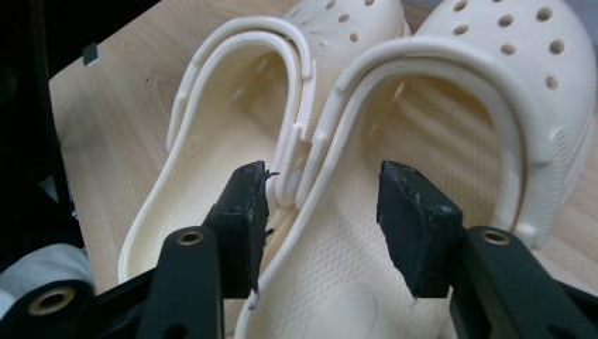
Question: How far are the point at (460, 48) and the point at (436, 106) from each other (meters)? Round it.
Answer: Somewhere around 0.12 m.

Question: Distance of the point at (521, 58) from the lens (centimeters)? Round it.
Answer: The camera is 14 cm from the point at (521, 58).

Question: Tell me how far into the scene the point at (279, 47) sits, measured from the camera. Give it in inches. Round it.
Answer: Approximately 6 in.

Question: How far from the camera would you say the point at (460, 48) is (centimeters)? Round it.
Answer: Close to 10 cm.

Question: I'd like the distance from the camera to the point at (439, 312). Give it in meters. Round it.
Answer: Depth: 0.15 m.

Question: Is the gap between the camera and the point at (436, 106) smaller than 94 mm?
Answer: no

